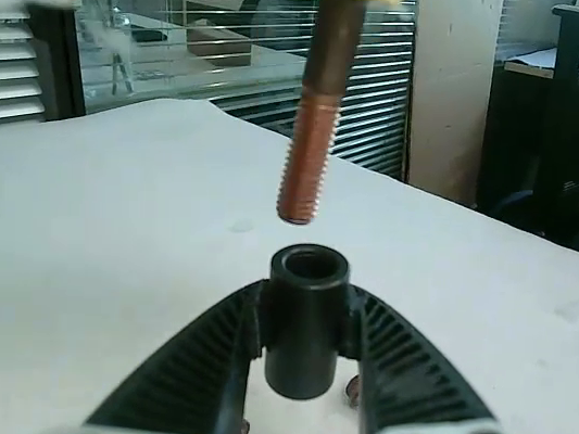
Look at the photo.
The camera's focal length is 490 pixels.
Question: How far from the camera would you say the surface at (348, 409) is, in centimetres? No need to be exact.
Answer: 26cm

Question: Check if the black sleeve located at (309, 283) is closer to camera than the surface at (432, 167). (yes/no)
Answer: yes

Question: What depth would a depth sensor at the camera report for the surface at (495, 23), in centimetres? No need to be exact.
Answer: 145cm

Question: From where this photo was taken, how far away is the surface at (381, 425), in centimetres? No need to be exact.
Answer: 8cm

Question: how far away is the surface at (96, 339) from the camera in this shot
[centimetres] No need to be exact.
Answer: 30cm

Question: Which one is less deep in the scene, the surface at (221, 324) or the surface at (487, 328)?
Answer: the surface at (221, 324)

